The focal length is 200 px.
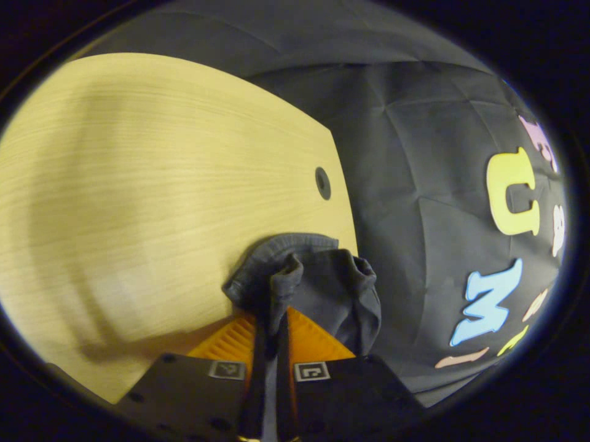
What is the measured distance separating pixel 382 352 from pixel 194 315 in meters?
0.841

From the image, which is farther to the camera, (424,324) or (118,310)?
(424,324)

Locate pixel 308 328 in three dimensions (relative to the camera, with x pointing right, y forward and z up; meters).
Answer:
(0.011, 0.113, -0.081)

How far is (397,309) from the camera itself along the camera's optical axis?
572mm

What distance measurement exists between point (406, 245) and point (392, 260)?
0.241 feet

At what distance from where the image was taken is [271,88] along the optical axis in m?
0.810

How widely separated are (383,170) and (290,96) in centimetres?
60.9

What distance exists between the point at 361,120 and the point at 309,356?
814 mm

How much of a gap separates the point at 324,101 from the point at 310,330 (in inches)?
35.97

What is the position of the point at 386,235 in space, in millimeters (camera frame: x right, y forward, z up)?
(305, 605, -53)

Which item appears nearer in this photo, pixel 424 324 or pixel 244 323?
pixel 244 323

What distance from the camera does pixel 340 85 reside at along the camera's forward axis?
67.9cm

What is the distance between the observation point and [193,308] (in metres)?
0.106

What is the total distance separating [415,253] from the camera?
0.563 m

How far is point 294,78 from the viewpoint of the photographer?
0.758 m

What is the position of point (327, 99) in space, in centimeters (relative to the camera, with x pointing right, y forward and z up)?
(16.1, 70.6, 60.5)

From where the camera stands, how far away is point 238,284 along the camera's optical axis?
0.446ft

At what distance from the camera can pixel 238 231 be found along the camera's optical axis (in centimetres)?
15.5

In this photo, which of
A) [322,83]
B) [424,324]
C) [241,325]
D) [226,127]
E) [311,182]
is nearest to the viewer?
[241,325]

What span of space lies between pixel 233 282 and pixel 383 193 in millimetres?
611

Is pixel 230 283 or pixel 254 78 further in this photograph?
pixel 254 78

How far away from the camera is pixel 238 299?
0.133m

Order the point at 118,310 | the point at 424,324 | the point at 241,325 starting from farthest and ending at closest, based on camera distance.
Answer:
the point at 424,324, the point at 241,325, the point at 118,310
